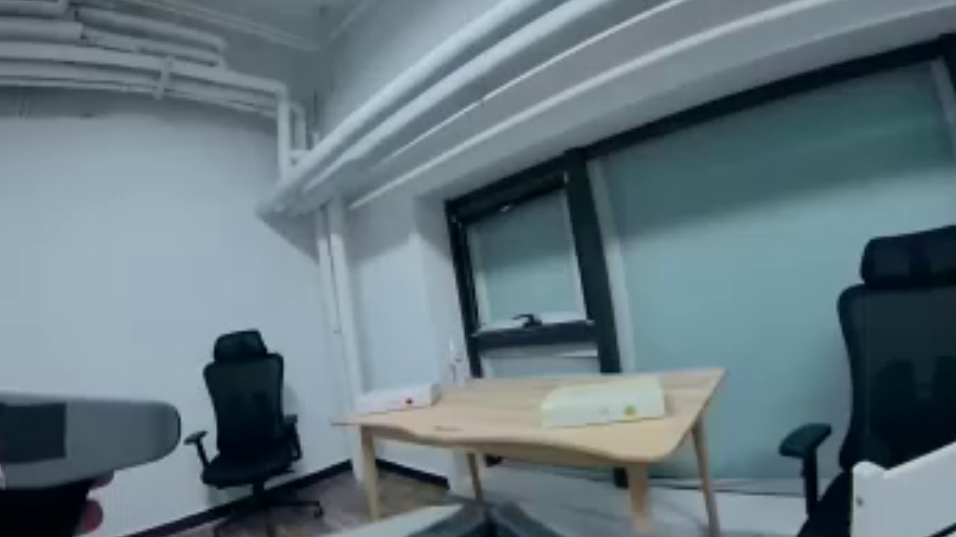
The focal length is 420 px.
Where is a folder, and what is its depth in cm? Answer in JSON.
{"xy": [601, 402], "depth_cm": 106.2}
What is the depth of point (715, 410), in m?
1.76
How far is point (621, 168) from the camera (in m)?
1.97
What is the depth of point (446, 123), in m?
2.03
